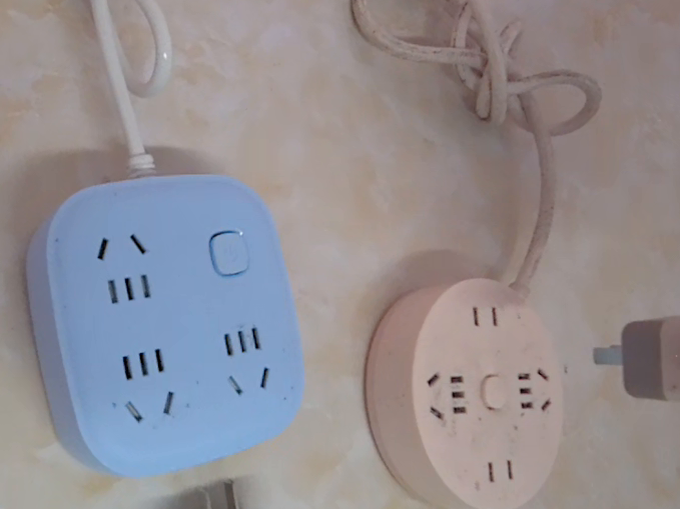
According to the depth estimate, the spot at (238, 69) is 31 cm from the camera.
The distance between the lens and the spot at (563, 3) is 49 cm.
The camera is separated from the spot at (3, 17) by 24 cm.
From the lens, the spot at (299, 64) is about 34 cm away.
